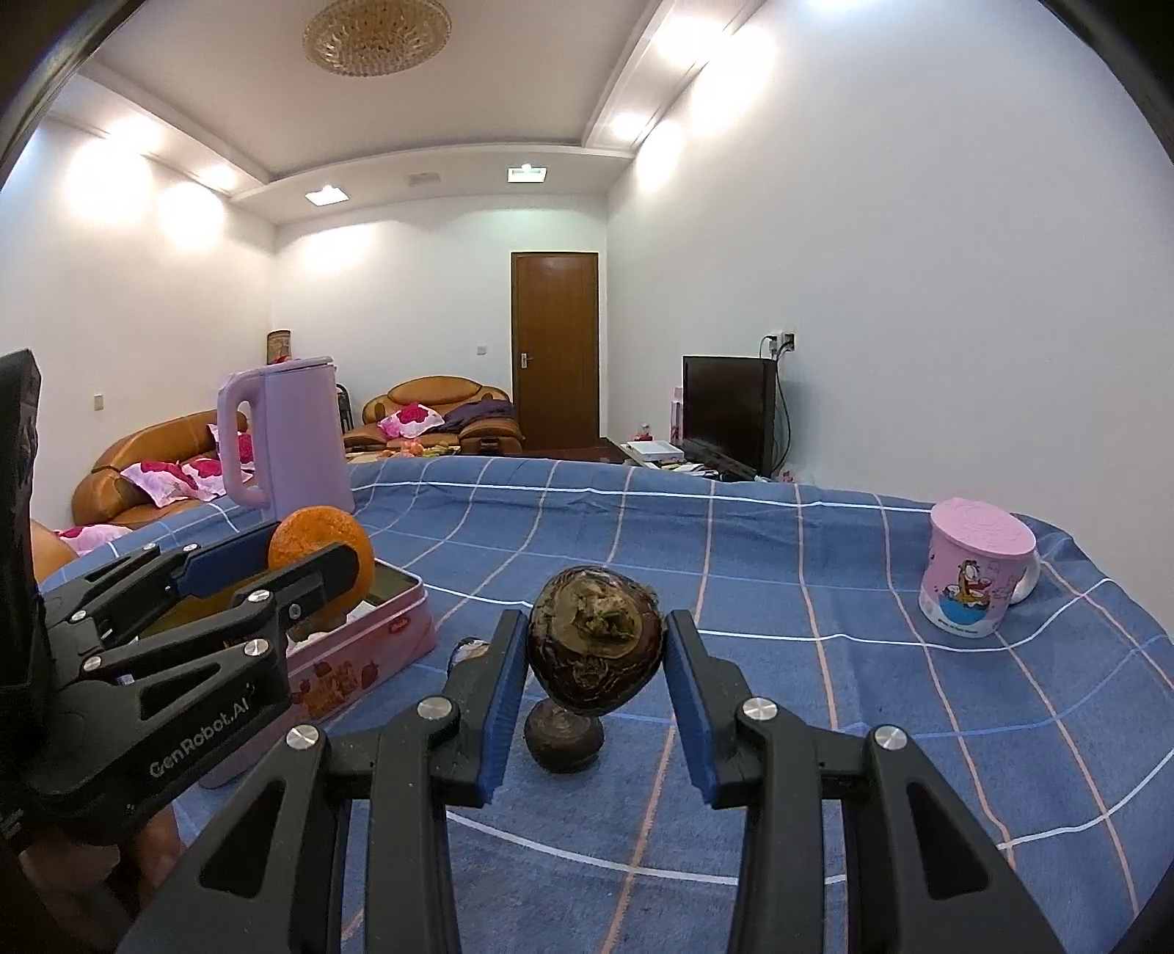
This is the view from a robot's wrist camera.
Question: Which has less clearance from the photo's bottom edge, the lilac kettle or the pink cartoon mug?
Answer: the pink cartoon mug

Question: Mirror the photo across its vertical centre line. From the lilac kettle, which way is the dark round fruit at (596, 637) now, right or left?
Answer: left

Question: Splitting the image with a vertical line between the lilac kettle and the pink cartoon mug, is the lilac kettle in the left or right part?
Answer: left

Question: Could the gripper sweep through the whole left half of the photo and hit the pink cartoon mug?
Answer: no

Question: Moving straight at a fixed speed, which of the lilac kettle or the dark round fruit at (596, 637) would take the camera fewer seconds to touch?
Answer: the dark round fruit

